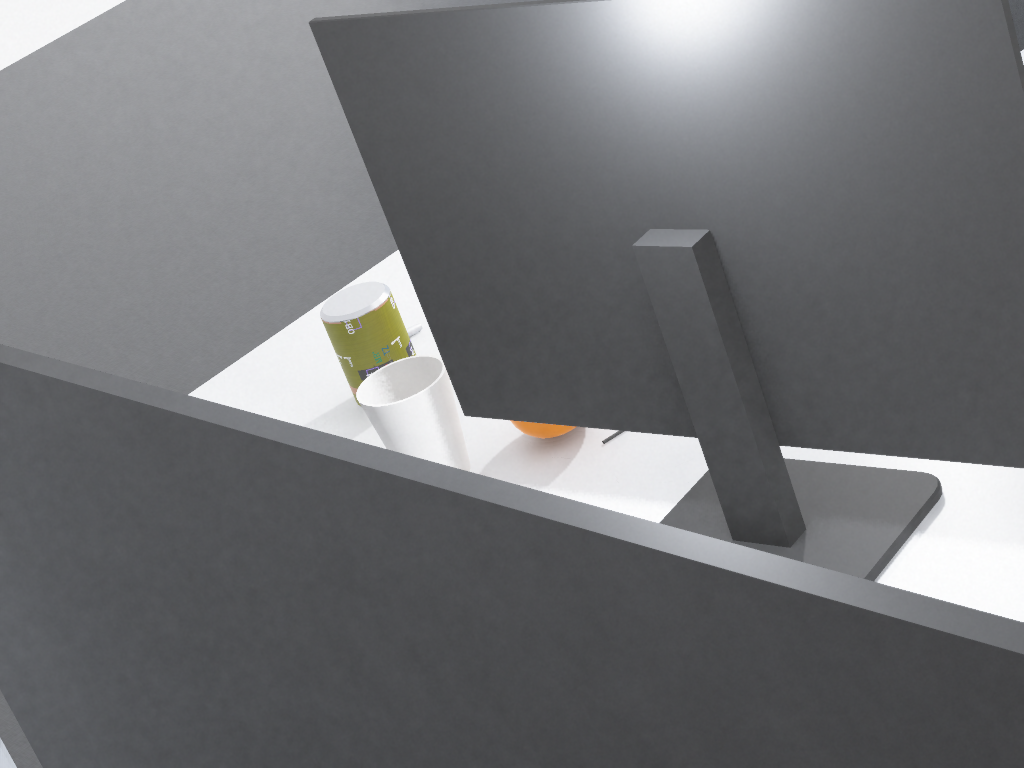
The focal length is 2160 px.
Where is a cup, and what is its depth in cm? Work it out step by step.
Position in the image: (416, 410)
Endpoints: (375, 429), (456, 409)
Apparent span = √((456 − 375)² + (429 − 409)²) = 83 px
True span ≈ 7.5 cm
Depth = focal length × true span ÷ apparent span = 2160 × 7.5 ÷ 83 = 195.2 cm
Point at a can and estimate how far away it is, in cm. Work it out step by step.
Position in the image: (365, 330)
Endpoints: (336, 354), (404, 325)
Apparent span = √((404 − 336)² + (354 − 325)²) = 74 px
True span ≈ 7.3 cm
Depth = focal length × true span ÷ apparent span = 2160 × 7.3 ÷ 74 = 213.1 cm
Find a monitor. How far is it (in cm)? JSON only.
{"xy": [717, 236], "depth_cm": 157.9}
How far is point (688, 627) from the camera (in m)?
1.190
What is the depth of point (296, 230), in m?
4.576
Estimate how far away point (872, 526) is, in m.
1.669
